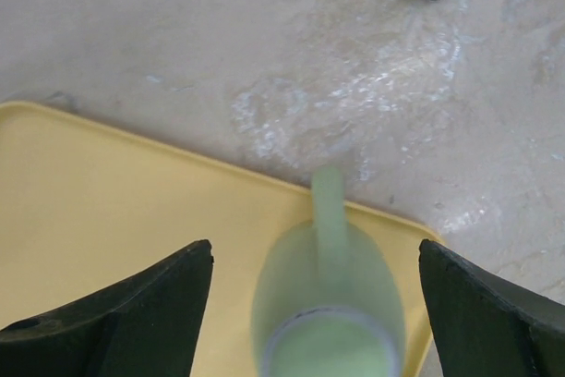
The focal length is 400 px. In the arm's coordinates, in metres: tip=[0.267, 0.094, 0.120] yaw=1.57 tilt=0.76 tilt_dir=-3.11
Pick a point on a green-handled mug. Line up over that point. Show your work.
Green-handled mug: at (327, 304)
Going straight down, the gripper lands at: (317, 251)
Error right in the picture ~ 0.005 m
Error up in the picture ~ -0.017 m
Picture right, in the arm's axes = (cos(yaw), sin(yaw)) = (cos(1.57), sin(1.57)) = (0.001, 1.000)
Picture up, in the arm's axes = (-sin(yaw), cos(yaw)) = (-1.000, 0.001)
Move = error right * picture right + error up * picture up = 0.005 * (0.001, 1.000) + (-0.017) * (-1.000, 0.001) = (0.017, 0.005) m
Goal = tip + move = (0.267, 0.094) + (0.017, 0.005) = (0.284, 0.099) m
Length of the move = sqrt(0.017**2 + 0.005**2) = 0.018 m
Lined up to begin with (within 0.02 m)? 0.018 < 0.02, so yes
